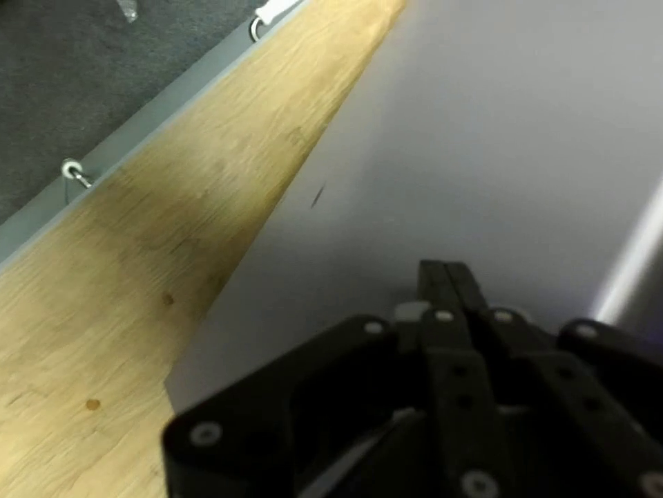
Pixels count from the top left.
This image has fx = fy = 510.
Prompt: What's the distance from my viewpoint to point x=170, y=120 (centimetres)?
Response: It's roughly 41.3 cm from the lens.

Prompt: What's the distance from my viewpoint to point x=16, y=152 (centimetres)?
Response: It's roughly 129.7 cm from the lens.

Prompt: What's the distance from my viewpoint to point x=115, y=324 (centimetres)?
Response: It's roughly 41.2 cm from the lens.

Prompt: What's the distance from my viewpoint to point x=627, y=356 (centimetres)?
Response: It's roughly 11.3 cm from the lens.

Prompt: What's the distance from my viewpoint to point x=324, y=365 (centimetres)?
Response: It's roughly 10.9 cm from the lens.

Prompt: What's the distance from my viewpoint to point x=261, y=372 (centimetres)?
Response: It's roughly 10.7 cm from the lens.

